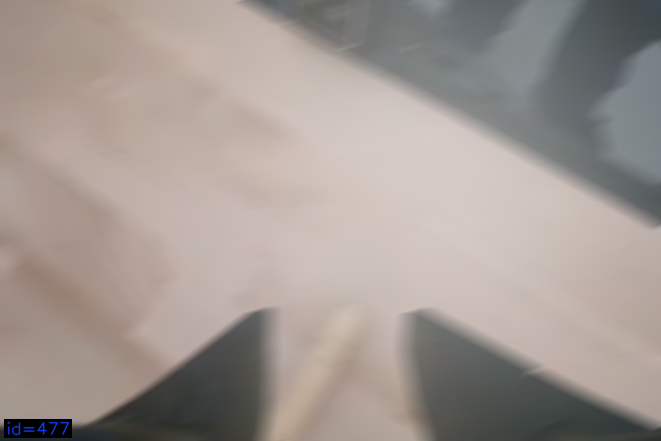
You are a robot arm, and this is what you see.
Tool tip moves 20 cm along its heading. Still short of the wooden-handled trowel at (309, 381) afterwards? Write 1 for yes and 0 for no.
0
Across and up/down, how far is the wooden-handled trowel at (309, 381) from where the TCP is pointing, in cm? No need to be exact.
left 1 cm, down 8 cm
